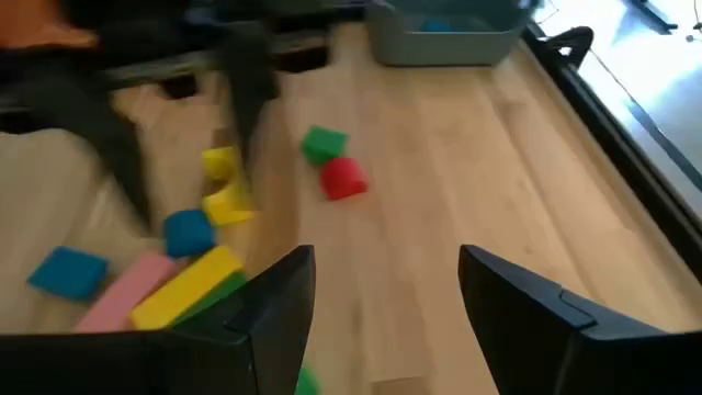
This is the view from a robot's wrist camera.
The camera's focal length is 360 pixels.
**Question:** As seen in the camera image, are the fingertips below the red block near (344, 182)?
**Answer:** Yes.

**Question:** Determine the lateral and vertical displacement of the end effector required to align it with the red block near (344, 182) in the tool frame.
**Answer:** 0.9 inches left, then 1.6 inches down.

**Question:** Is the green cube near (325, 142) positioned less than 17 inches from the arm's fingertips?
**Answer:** Yes.

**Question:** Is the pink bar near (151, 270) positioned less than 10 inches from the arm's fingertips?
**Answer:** Yes.

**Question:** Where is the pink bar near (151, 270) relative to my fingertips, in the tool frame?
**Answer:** 6.3 inches left, then 3.3 inches down, then 4.9 inches forward.

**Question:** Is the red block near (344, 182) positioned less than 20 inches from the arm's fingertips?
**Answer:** Yes.

